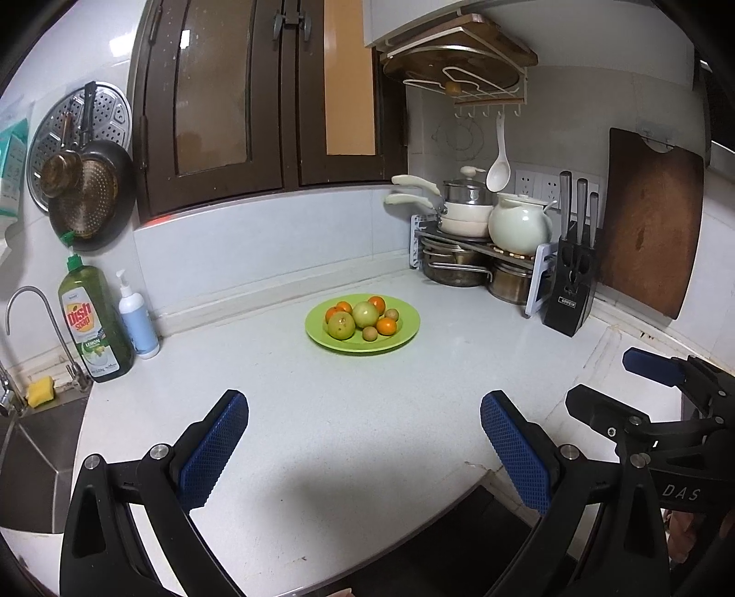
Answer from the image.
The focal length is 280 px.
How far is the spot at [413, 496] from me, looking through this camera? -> Around 24.5 cm
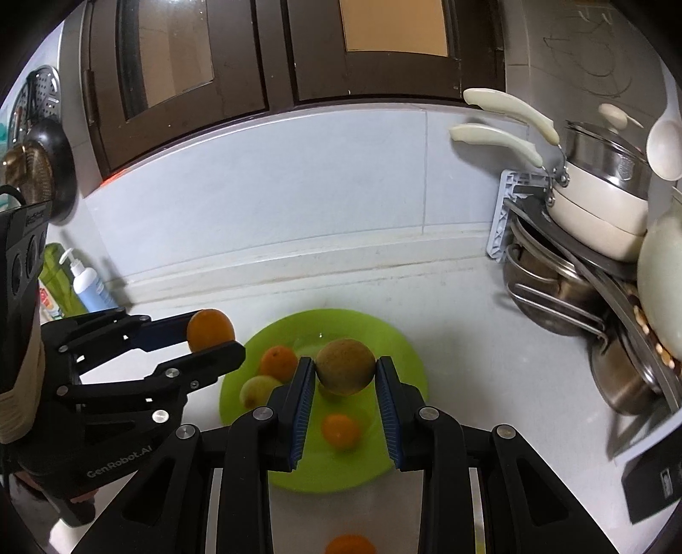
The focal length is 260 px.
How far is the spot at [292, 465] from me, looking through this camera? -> Around 6.6 cm
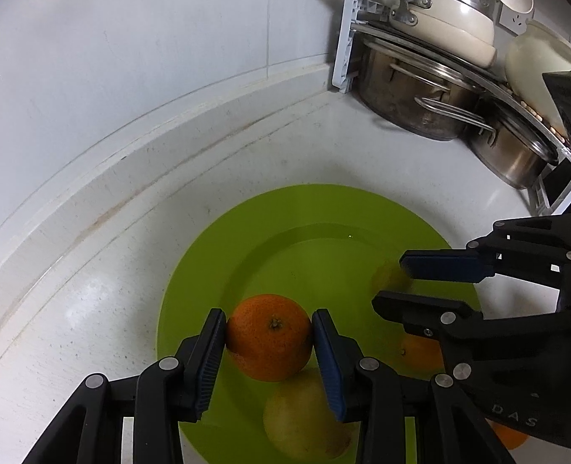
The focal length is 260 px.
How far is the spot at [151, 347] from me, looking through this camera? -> Around 13.7 cm
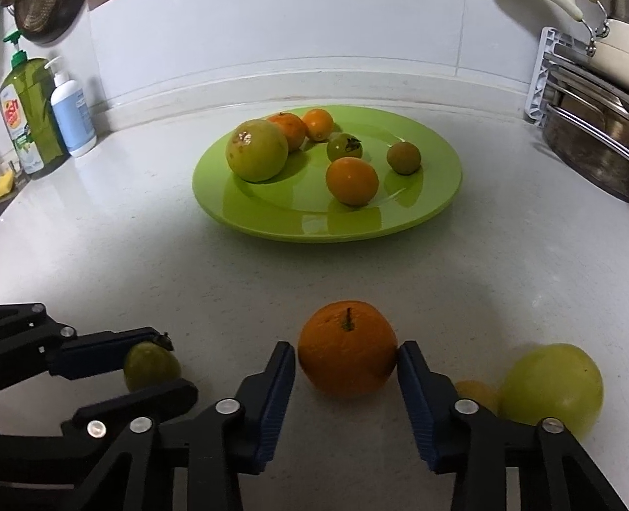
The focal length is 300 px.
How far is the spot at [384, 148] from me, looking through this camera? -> Around 26.5 cm
